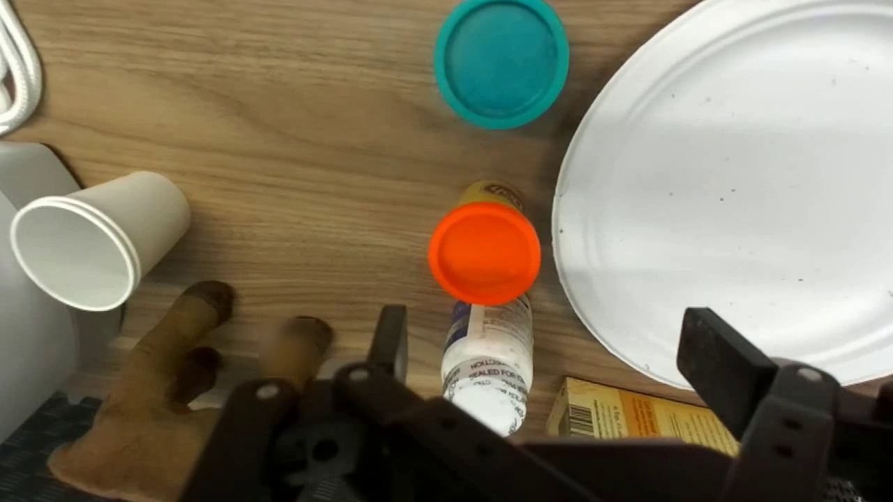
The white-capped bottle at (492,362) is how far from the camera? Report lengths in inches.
9.2 in

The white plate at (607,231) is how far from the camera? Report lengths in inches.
10.6 in

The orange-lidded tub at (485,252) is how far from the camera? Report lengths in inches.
9.2 in

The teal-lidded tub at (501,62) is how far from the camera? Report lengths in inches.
7.7 in

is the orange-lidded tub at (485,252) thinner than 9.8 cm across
Yes

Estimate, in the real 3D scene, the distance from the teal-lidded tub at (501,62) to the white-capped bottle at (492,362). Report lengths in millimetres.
128 mm

